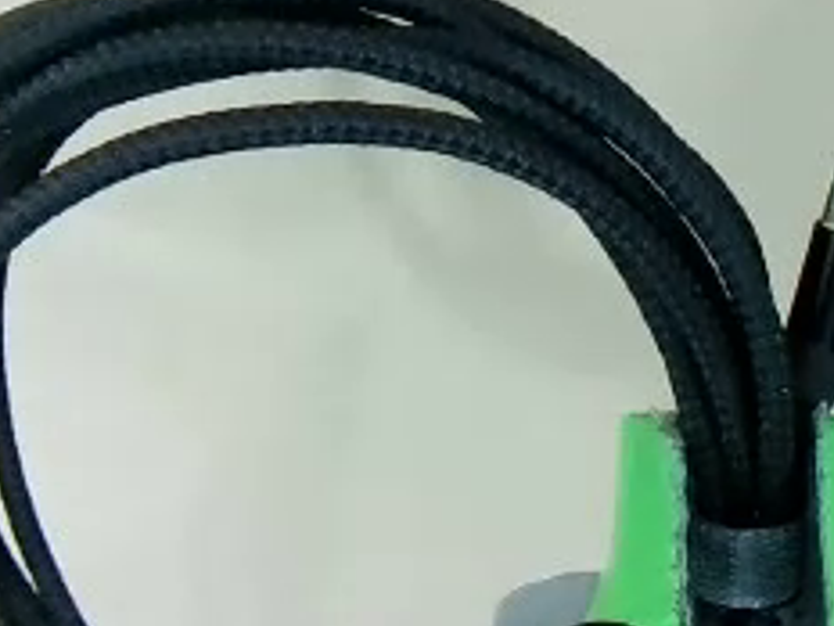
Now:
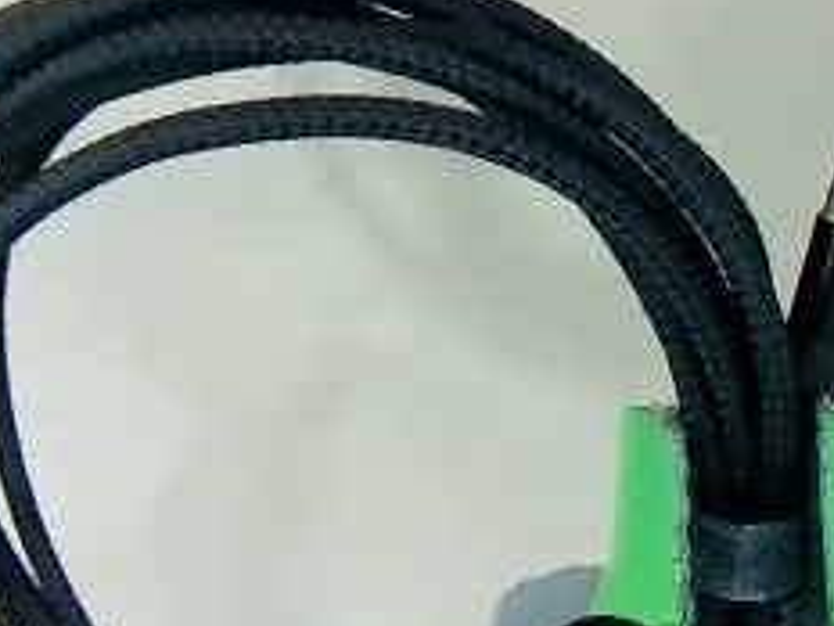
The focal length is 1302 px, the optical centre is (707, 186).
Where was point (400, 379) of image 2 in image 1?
[282, 316]
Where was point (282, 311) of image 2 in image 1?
[171, 248]
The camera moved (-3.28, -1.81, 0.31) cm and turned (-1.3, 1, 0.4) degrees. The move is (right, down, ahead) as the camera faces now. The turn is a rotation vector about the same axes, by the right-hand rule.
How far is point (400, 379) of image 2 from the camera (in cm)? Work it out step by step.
Same point in image 1: (282, 316)
Lens distortion: too large to triangulate
Depth by eye ≈ 27.3 cm
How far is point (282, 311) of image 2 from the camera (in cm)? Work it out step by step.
Same point in image 1: (171, 248)
Lens distortion: too large to triangulate
Depth by eye ≈ 26.8 cm
